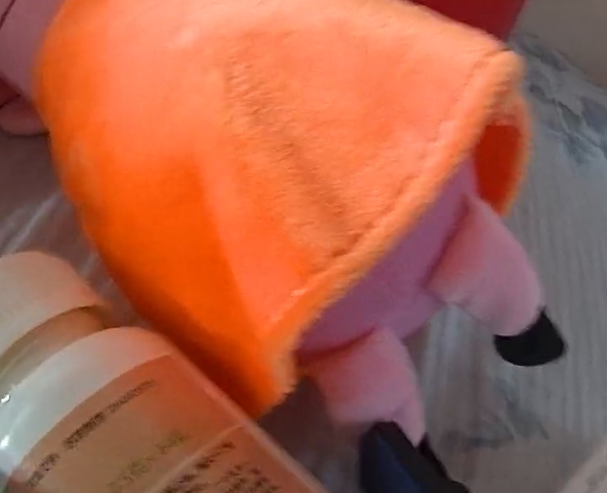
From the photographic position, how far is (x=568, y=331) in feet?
0.651

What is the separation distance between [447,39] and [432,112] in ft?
0.046

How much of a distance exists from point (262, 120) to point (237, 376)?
4.7 cm

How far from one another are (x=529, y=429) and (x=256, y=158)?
14.3 cm

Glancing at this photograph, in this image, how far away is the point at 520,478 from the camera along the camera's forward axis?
150 mm

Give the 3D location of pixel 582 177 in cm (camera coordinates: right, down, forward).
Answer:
(17.5, -4.3, 28.6)

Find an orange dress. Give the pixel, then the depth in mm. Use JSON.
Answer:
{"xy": [260, 125], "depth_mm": 79}

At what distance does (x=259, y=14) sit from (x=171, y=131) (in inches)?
1.02

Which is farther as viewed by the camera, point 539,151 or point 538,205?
point 539,151

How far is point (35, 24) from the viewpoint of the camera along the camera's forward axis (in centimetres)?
11.1

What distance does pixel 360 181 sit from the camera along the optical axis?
0.074 meters

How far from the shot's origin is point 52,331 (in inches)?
3.60

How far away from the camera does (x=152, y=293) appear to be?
0.102m

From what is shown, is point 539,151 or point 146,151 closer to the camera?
point 146,151

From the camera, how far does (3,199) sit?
0.527 feet

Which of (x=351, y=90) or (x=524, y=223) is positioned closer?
(x=351, y=90)

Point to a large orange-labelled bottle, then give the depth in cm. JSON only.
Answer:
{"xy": [167, 489], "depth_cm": 7.4}

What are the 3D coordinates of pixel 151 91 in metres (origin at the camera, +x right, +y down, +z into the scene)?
(-0.026, -0.028, 0.088)

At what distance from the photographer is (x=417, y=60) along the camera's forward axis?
75 mm
